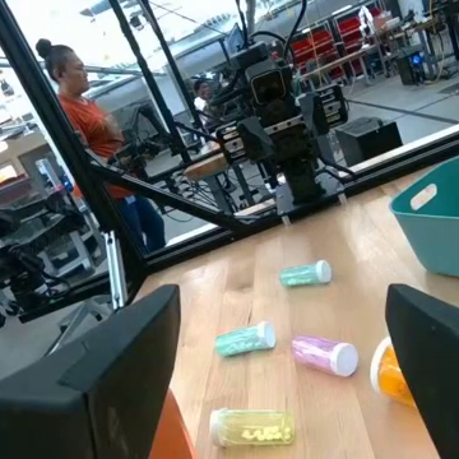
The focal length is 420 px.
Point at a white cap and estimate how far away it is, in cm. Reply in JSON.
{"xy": [346, 355], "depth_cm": 34.1}
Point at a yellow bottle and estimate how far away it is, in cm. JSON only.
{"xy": [241, 426], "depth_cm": 32.9}
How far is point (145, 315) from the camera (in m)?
0.083
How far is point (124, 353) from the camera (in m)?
0.067
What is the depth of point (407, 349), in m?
0.096
